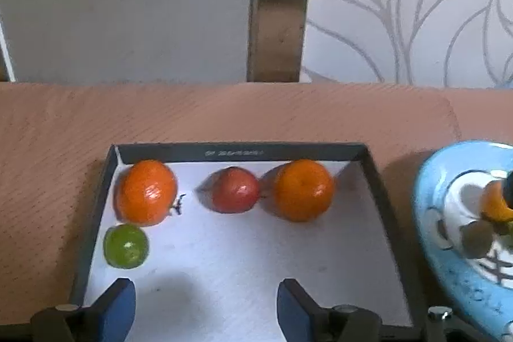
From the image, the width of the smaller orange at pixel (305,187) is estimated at 3.9 cm.
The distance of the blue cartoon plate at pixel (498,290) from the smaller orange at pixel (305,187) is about 15.3 cm.
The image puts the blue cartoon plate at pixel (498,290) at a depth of 23.1 cm.
